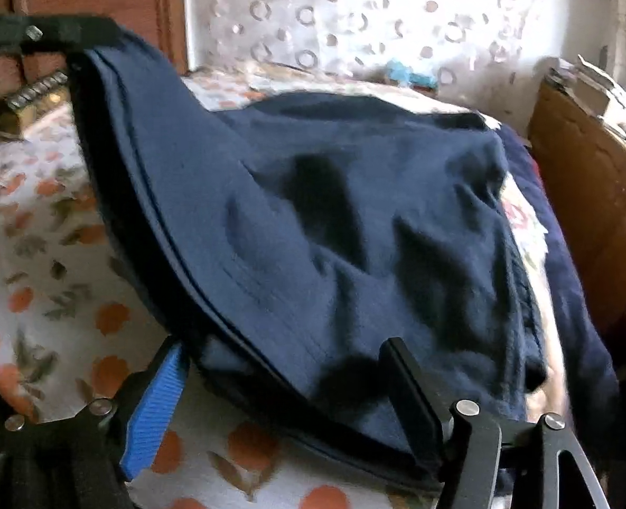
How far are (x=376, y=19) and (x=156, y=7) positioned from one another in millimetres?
1284

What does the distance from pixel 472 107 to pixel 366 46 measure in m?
0.764

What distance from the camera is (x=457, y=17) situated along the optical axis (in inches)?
58.27

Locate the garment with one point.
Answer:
(366, 215)

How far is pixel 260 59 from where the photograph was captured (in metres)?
1.978

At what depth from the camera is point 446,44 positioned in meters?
1.627

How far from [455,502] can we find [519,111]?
2367 millimetres

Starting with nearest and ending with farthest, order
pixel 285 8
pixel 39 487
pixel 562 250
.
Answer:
pixel 39 487 → pixel 562 250 → pixel 285 8

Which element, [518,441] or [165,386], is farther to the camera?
[165,386]

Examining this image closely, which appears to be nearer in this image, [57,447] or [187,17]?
[57,447]

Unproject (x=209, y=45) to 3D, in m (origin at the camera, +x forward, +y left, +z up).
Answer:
(1.952, 0.692, 1.486)

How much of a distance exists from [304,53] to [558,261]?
6.303 ft

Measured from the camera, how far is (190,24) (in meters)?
1.846

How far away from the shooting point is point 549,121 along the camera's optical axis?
148.3 centimetres

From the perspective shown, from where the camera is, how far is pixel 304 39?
1.824 m

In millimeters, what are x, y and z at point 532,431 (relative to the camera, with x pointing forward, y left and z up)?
(67, -61, -47)

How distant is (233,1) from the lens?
1696 millimetres

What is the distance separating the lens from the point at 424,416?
76mm

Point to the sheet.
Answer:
[38,268]
